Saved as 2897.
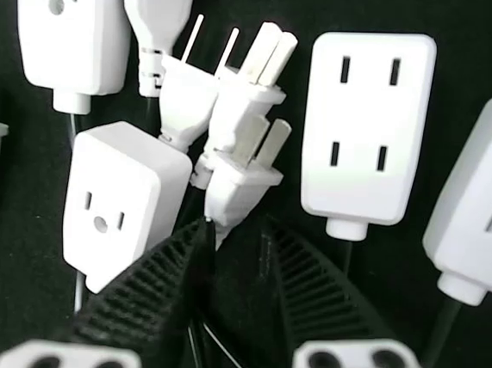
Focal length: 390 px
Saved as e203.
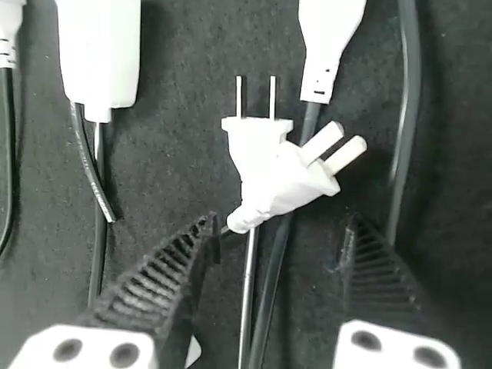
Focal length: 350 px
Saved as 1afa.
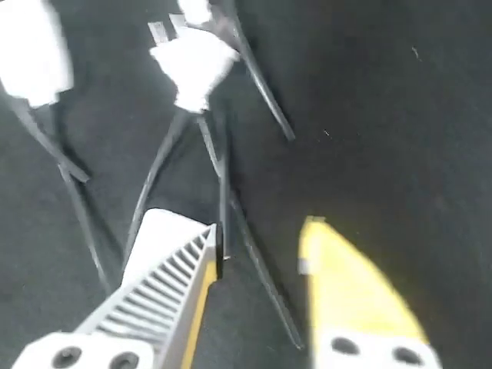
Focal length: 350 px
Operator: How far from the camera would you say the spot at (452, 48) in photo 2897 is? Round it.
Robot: The spot at (452, 48) in photo 2897 sits about 4 inches away.
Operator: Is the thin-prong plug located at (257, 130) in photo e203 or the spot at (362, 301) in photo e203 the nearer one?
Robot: The spot at (362, 301) in photo e203 sits closer.
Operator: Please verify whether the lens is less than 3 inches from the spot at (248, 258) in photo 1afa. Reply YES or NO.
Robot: NO.
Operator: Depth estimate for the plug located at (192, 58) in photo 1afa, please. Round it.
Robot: The plug located at (192, 58) in photo 1afa sits about 8 inches away.
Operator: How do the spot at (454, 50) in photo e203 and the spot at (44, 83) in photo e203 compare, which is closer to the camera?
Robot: It looks like the spot at (454, 50) in photo e203 is nearer.
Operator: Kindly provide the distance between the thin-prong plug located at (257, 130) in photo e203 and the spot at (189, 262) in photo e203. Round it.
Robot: About 2 inches apart.
